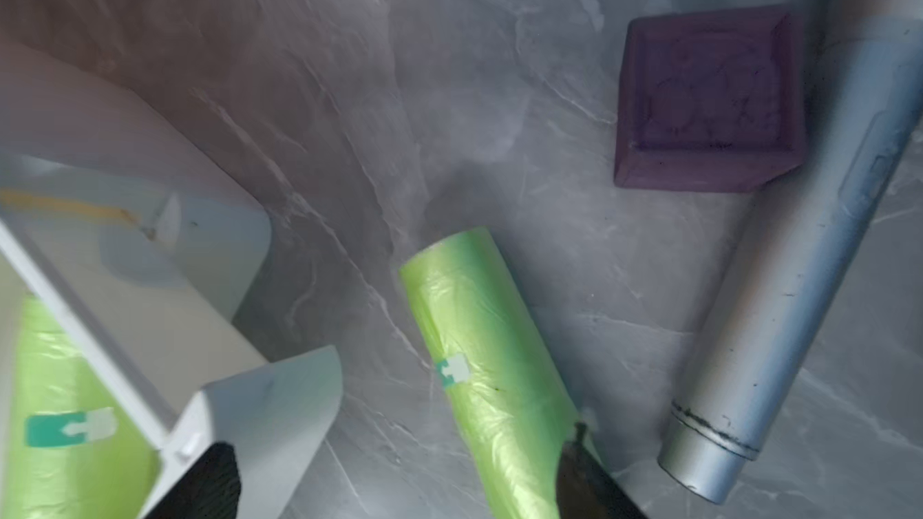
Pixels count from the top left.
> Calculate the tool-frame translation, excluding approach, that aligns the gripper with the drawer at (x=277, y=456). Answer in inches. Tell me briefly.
Move the gripper 1.6 inches left and 2.1 inches down.
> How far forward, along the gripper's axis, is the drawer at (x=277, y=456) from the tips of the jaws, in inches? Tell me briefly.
1.7 inches in the pointing direction.
